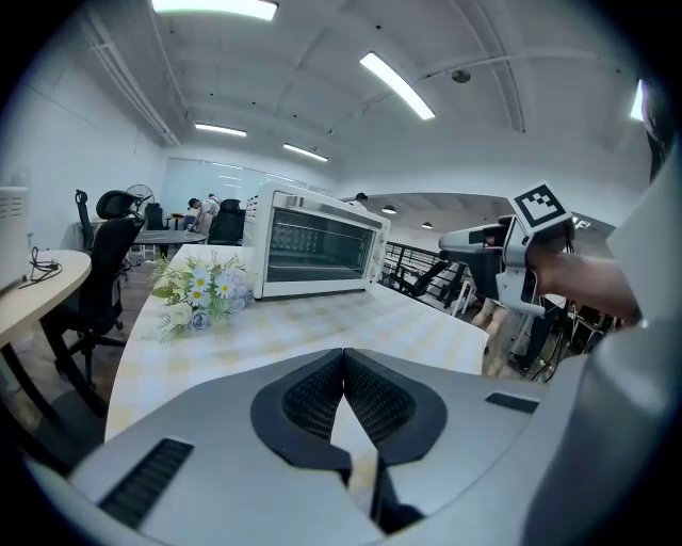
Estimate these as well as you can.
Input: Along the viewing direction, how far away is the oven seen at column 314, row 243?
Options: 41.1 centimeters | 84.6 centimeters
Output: 41.1 centimeters
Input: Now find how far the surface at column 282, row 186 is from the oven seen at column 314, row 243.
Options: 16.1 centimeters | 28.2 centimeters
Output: 16.1 centimeters
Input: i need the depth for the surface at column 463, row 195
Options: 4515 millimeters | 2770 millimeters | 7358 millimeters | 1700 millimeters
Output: 2770 millimeters
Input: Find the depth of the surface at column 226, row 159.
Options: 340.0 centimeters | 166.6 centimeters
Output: 340.0 centimeters
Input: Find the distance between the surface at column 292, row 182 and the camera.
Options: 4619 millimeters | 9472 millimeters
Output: 4619 millimeters
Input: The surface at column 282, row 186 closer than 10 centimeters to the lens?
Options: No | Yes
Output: No
